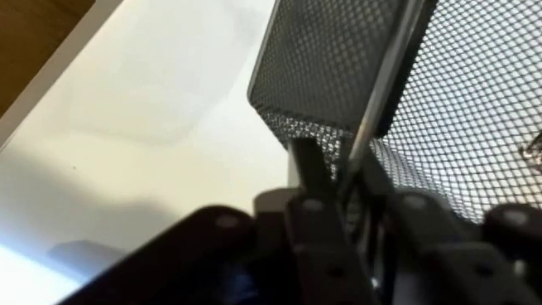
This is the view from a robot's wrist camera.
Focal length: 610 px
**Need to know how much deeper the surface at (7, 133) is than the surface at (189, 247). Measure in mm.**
233

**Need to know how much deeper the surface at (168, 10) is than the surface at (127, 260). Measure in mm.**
219

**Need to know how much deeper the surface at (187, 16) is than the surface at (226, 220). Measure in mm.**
213

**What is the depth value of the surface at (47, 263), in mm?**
406

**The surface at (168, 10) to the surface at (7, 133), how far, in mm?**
120

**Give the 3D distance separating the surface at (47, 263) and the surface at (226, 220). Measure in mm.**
326

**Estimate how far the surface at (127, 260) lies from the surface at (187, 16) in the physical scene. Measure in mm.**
245

